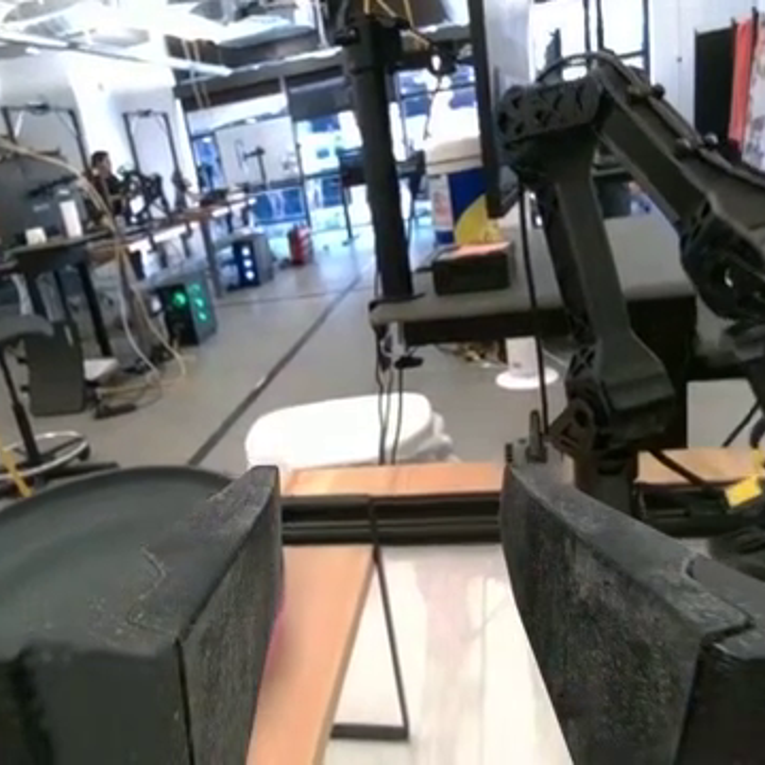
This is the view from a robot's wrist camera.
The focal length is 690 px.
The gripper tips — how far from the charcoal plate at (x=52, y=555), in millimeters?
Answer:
About 321 millimeters from the charcoal plate at (x=52, y=555).
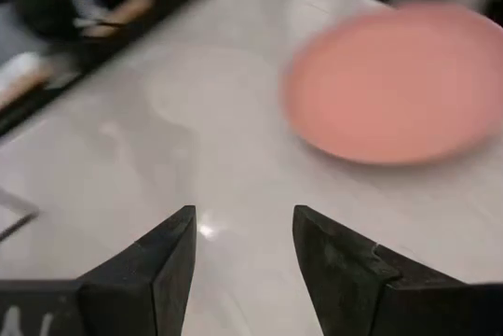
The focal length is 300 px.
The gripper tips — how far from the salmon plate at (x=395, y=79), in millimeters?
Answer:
About 283 millimeters from the salmon plate at (x=395, y=79).
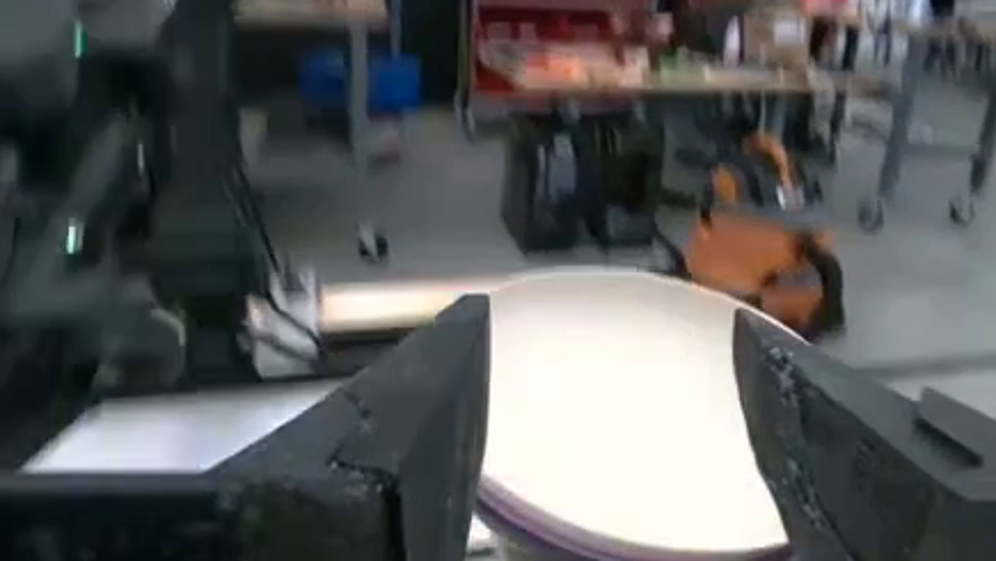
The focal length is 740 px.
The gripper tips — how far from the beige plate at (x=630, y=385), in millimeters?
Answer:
About 278 millimeters from the beige plate at (x=630, y=385).
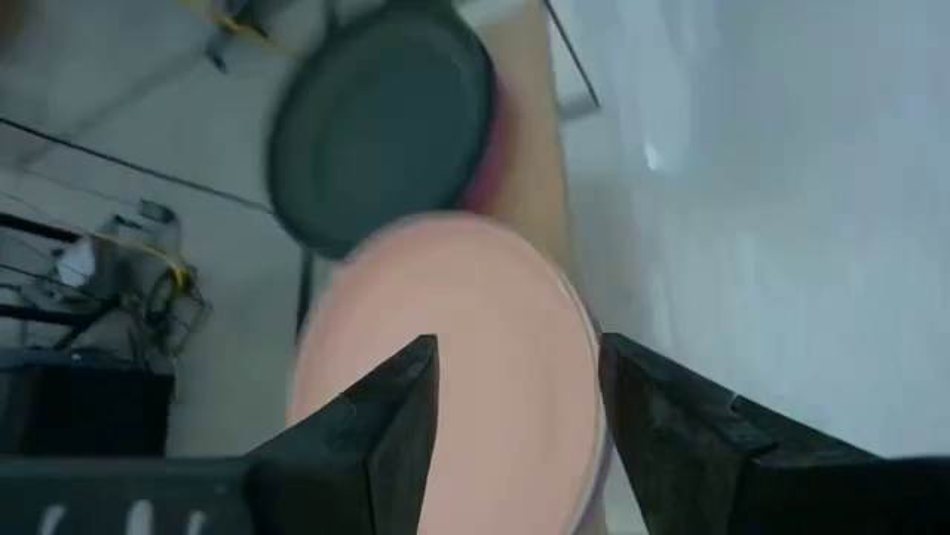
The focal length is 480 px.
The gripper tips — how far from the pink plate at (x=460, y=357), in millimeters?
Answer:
About 187 millimeters from the pink plate at (x=460, y=357).
